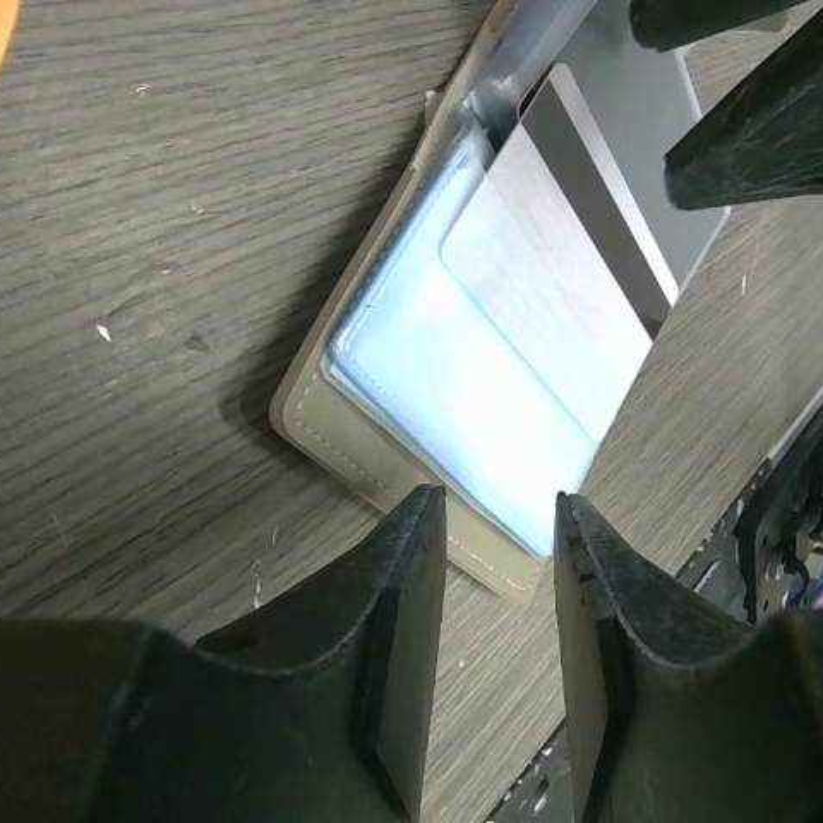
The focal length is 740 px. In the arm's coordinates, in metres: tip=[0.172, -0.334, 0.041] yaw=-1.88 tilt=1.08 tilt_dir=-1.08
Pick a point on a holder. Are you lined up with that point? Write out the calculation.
Holder: pixel (453, 378)
Spot straight below the gripper: (422, 487)
Offset right in the picture ≈ 0.007 m
Offset up in the picture ≈ 0.023 m
Picture right, in the arm's axes = (cos(yaw), sin(yaw)) = (cos(-1.88), sin(-1.88)) = (-0.304, -0.953)
Picture up, in the arm's axes = (-sin(yaw), cos(yaw)) = (0.953, -0.304)
Move = offset right * picture right + offset up * picture up = 0.007 * (-0.304, -0.953) + 0.023 * (0.953, -0.304) = (0.020, -0.014) m
Target = tip + move = (0.172, -0.334) + (0.020, -0.014) = (0.192, -0.348) m
Length of the move = sqrt(0.020^2 + (-0.014)^2) = 0.024 m
Lined up (within 0.02 m)? 0.024 >= 0.02, so no
